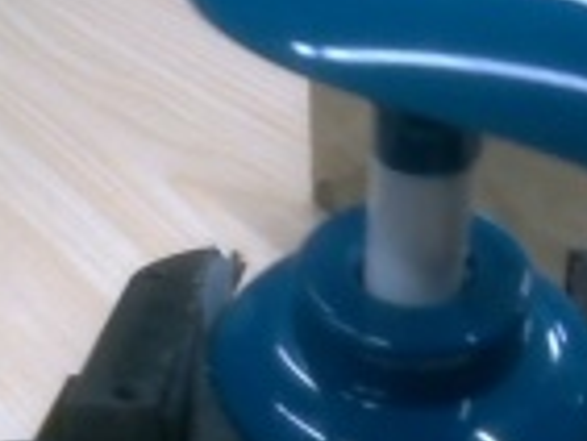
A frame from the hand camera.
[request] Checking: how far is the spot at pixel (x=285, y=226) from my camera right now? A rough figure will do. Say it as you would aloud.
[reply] thirty-one centimetres
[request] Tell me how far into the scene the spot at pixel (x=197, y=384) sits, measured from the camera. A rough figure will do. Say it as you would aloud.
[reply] eight centimetres
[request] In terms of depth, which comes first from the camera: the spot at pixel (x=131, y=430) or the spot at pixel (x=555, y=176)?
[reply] the spot at pixel (x=131, y=430)
